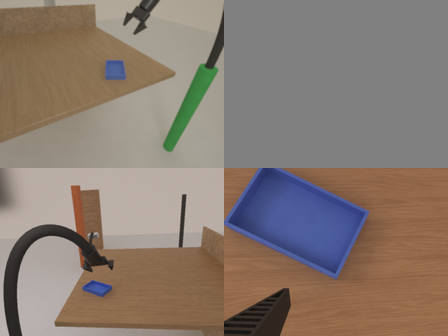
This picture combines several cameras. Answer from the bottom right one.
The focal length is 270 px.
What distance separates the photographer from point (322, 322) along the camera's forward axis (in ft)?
1.118

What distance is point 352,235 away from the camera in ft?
1.178

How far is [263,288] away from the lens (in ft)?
1.140

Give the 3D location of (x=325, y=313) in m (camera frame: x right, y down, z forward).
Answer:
(-0.013, 0.077, 0.343)

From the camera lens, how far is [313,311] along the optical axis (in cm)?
34.3

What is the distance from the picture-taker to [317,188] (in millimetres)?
347

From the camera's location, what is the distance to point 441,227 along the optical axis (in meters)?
0.367

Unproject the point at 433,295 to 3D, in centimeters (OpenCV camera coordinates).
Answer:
(13.1, 5.9, 34.9)

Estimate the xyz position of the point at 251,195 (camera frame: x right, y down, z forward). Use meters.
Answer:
(-0.110, -0.074, 0.359)

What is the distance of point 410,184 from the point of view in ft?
1.239

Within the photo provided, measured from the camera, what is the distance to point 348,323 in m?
0.341

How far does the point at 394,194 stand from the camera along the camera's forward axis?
375 mm
